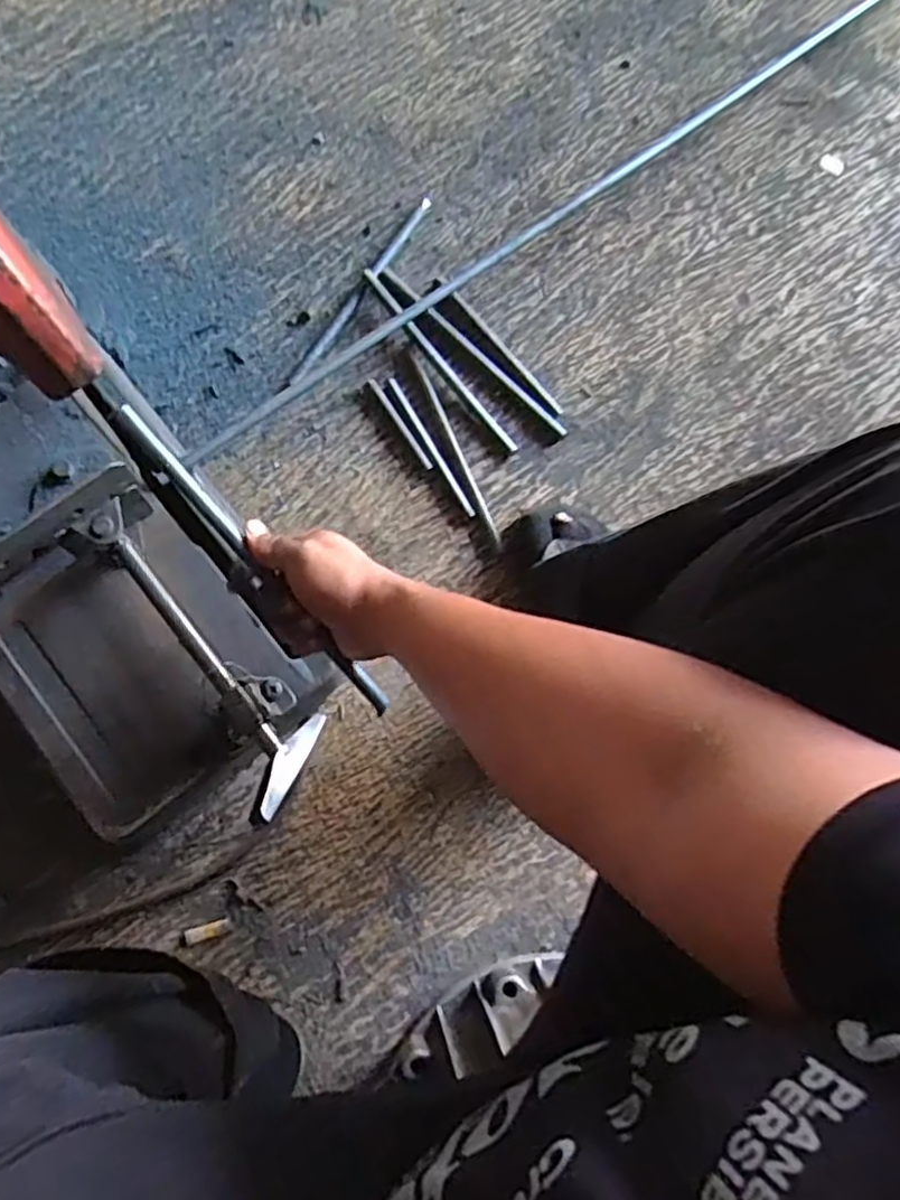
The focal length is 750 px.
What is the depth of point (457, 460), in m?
0.75
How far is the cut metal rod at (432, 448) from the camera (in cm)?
75.0
